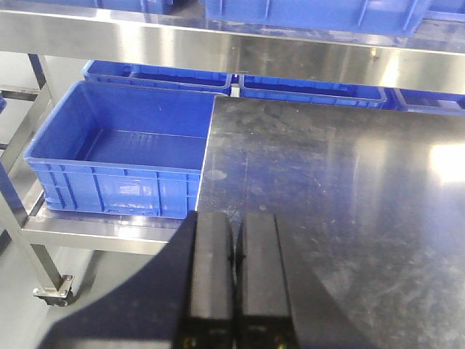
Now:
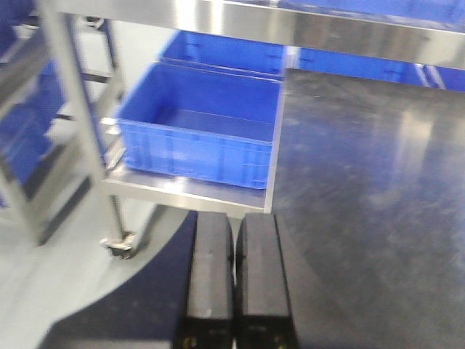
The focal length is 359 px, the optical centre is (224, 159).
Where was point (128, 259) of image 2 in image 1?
[68, 305]
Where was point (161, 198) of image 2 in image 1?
[94, 243]
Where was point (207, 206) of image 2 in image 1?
[148, 248]
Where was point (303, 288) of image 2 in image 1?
on the gripper
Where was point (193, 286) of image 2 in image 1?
moved
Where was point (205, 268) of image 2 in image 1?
moved
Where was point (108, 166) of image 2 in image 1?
[26, 211]
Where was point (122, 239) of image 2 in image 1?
[57, 287]
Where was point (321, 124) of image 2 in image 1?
[258, 175]
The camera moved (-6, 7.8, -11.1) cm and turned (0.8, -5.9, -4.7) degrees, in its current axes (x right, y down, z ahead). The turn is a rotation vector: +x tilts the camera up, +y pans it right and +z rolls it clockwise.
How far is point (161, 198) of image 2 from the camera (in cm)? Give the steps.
Match in image 1: (94, 243)
Lens distortion: small
Without the rotation = (94, 243) rotated by (-0.8, 5.9, 4.7) degrees = (128, 236)
Disparity in y = 236 - 198 = 38 px
Pixels from centre = 236 - 159 = 77 px
Depth = (focal length * move down - pixels from centre * move ahead) / disparity = (359 * 7.8 - 77 * (-11.1)) / 38 = (2800.2 - (-854.7)) / 38 = 3654.9 / 38 = 96.2 cm
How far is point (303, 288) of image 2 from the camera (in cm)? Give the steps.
Match in image 1: it moves with the camera, so can't triangulate
Depth: about 8.1 cm
